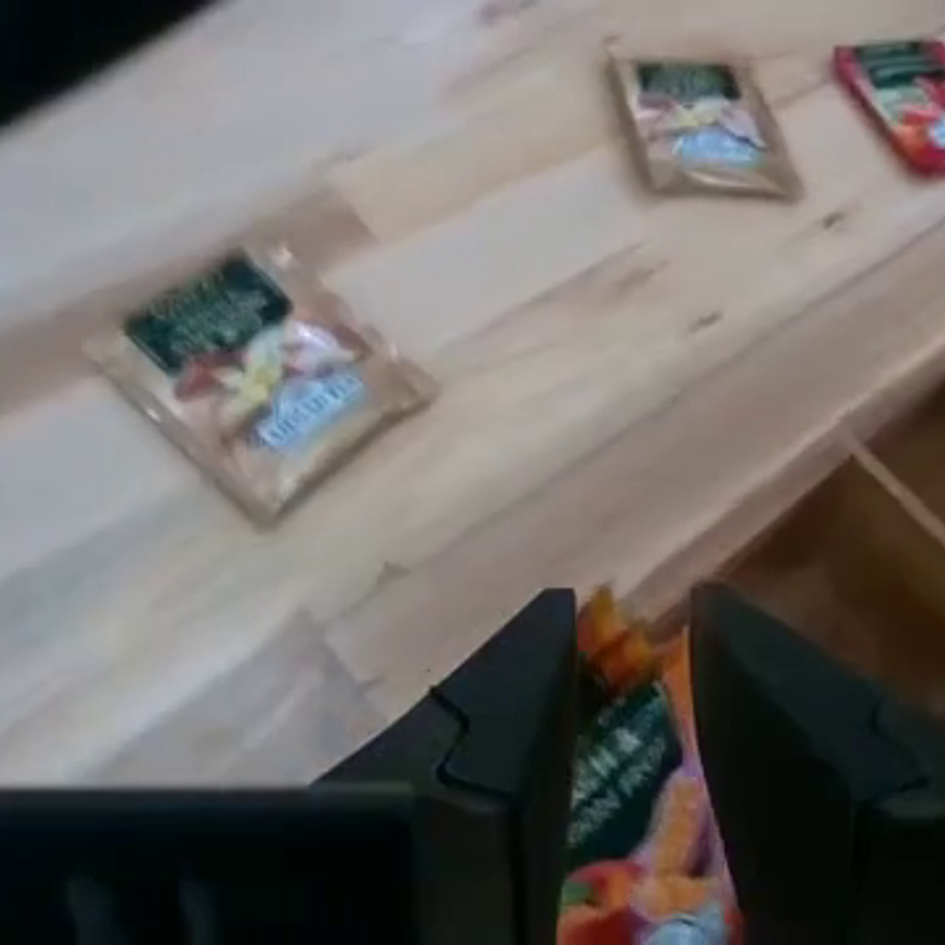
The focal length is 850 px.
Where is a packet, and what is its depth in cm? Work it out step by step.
Location: (269, 381)
Endpoints: (181, 448), (333, 296)
Apparent span = √((333 - 181)² + (448 - 296)²) = 215 px
True span ≈ 6.5 cm
Depth = focal length × true span / apparent span = 850 × 6.5 / 215 = 25.7 cm
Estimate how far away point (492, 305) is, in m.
0.271
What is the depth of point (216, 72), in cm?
29.7
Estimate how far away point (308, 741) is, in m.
0.202
